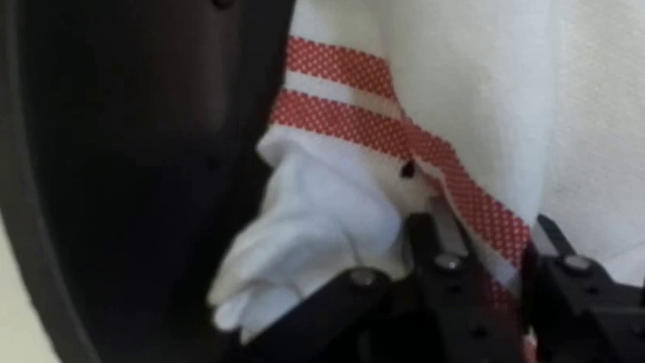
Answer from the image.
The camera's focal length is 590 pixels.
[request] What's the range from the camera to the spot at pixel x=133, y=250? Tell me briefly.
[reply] Seen from the camera, the spot at pixel x=133, y=250 lies at a depth of 141mm.
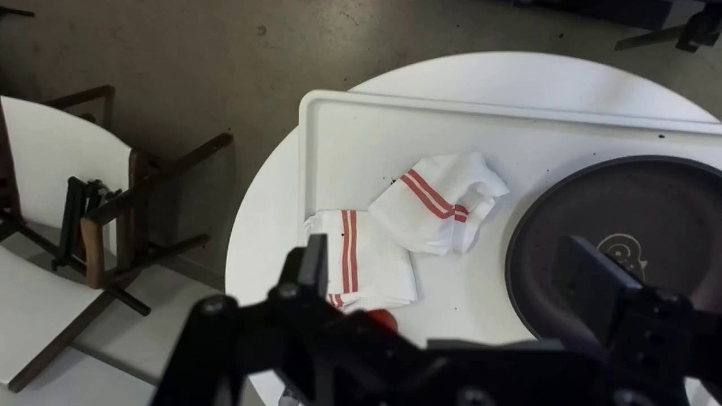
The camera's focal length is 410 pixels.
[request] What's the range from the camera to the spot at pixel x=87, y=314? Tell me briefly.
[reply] Seen from the camera, the spot at pixel x=87, y=314 lies at a depth of 1251mm.
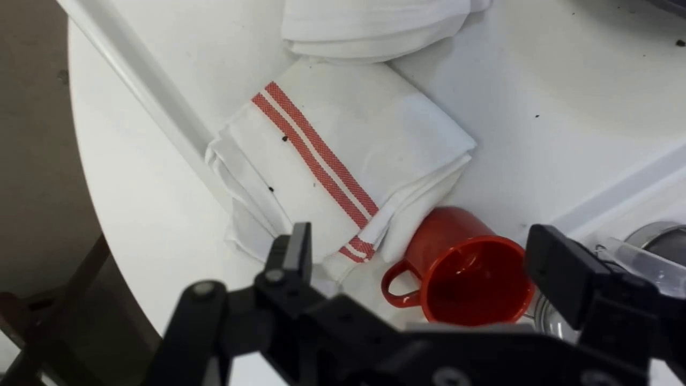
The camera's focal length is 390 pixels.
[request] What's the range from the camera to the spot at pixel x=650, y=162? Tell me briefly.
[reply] Seen from the camera, the spot at pixel x=650, y=162 lies at a depth of 372mm.
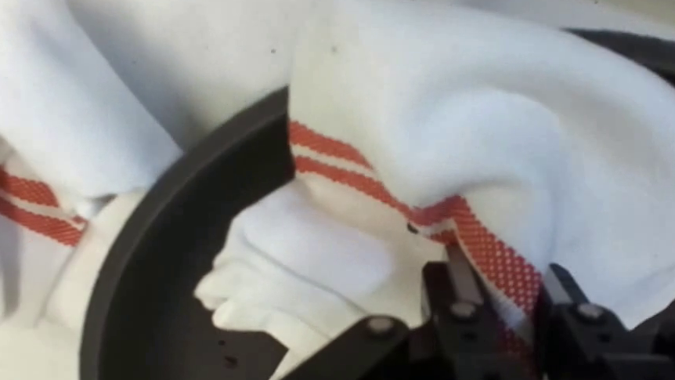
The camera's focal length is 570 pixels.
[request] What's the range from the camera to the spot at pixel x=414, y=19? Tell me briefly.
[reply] Seen from the camera, the spot at pixel x=414, y=19 lies at a depth of 141mm.
